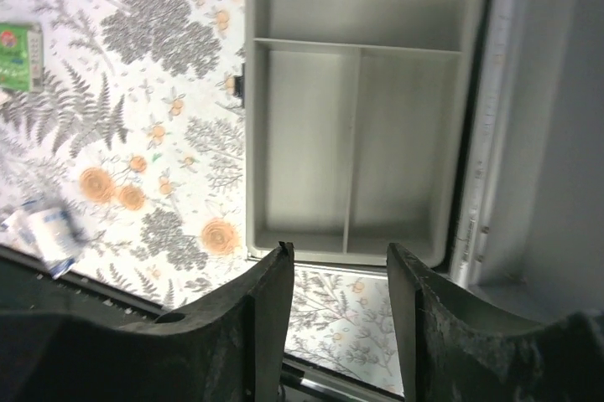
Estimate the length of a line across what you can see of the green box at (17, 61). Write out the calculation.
Actual size ~ 6.1 cm
Endpoints: (17, 25), (18, 90)
Apparent size = sqrt((18 - 17)**2 + (90 - 25)**2) = 65 px
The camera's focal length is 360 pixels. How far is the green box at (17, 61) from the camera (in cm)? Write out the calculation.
Distance from the camera = focal length * actual size / apparent size = 360 * 6.1 / 65 = 33.8 cm
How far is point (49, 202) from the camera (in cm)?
40.6
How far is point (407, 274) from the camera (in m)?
0.10
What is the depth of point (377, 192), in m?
0.29
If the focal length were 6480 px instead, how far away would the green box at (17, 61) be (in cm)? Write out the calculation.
Distance from the camera = focal length * actual size / apparent size = 6480 * 6.1 / 65 = 608.1 cm
